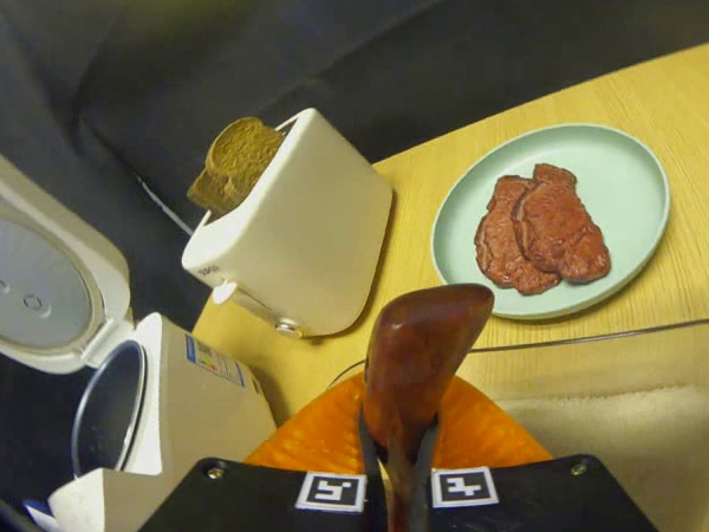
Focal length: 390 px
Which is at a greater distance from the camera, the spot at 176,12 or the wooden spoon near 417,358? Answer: spot at 176,12
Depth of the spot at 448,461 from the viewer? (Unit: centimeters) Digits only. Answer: 8.8
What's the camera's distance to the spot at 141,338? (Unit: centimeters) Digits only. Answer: 27.9
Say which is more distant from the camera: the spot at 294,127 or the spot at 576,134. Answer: spot at 294,127
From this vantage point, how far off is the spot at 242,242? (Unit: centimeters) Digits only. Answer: 29.5
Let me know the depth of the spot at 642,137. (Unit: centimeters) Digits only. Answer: 25.8
